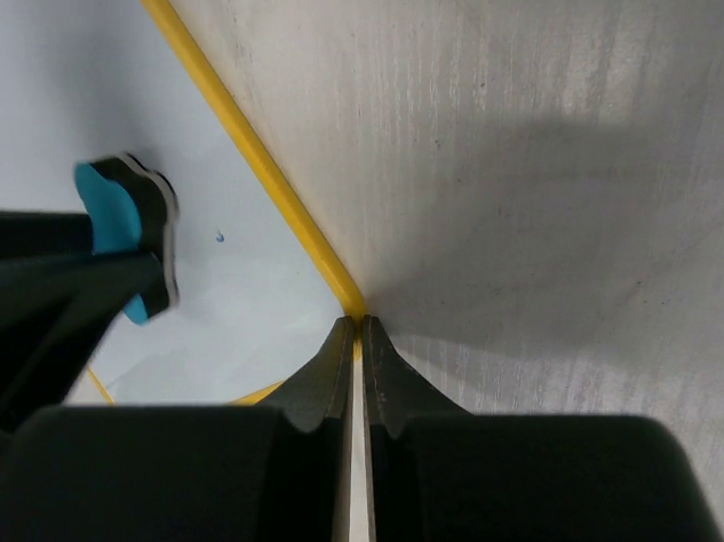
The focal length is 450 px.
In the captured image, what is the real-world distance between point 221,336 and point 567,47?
6.81 inches

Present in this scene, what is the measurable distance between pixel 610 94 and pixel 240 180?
11.3cm

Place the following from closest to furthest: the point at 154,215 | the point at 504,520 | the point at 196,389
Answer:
the point at 504,520
the point at 154,215
the point at 196,389

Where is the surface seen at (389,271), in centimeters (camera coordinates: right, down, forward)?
(0.8, 0.0, 13.7)

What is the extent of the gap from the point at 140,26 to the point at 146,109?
2.8 cm

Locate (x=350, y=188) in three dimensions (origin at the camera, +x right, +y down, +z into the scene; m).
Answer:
(-0.003, -0.025, 0.133)

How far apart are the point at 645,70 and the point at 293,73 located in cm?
8.8

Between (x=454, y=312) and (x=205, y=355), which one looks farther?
(x=205, y=355)

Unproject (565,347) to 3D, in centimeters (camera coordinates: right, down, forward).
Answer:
(5.3, 2.0, 11.5)

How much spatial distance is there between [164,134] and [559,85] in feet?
0.46

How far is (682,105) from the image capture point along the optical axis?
3.29 inches

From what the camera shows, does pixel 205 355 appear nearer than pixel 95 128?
No

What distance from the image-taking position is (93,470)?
0.03m

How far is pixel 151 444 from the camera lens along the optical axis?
1.26 inches

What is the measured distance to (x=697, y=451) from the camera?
0.11m

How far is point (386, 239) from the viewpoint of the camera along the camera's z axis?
133mm

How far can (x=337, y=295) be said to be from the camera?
5.82 inches

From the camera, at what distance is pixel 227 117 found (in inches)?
5.73

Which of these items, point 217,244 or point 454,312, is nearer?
point 454,312

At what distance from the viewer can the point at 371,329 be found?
0.432ft

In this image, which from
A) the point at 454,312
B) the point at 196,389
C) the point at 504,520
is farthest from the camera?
the point at 196,389

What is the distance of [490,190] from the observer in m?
0.11

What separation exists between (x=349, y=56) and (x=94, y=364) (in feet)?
0.99
